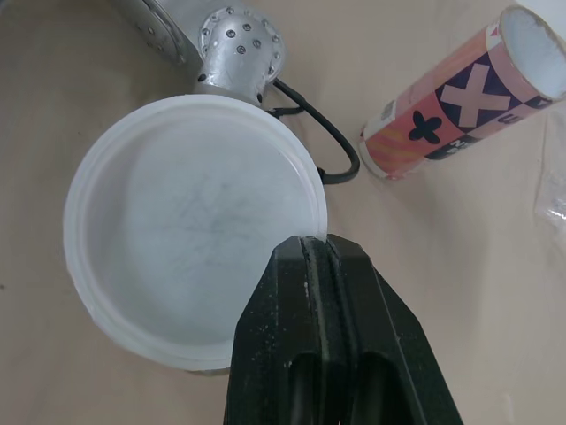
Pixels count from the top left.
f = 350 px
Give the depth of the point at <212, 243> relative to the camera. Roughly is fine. approx. 11 cm
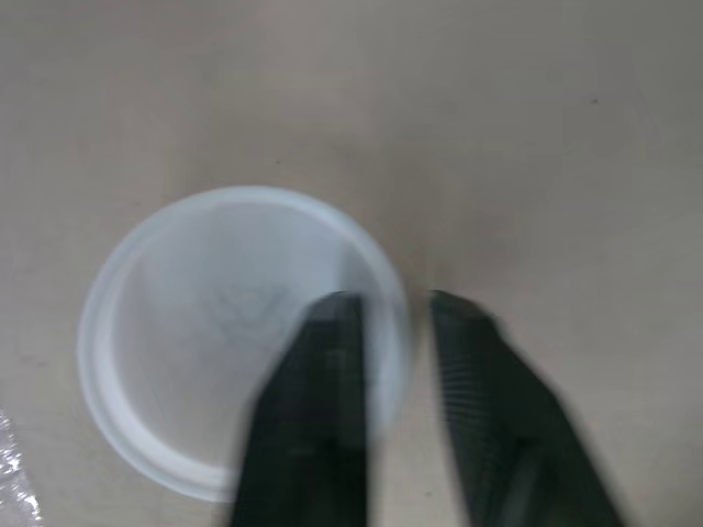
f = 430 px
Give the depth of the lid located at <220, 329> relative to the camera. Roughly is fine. approx. 10 cm
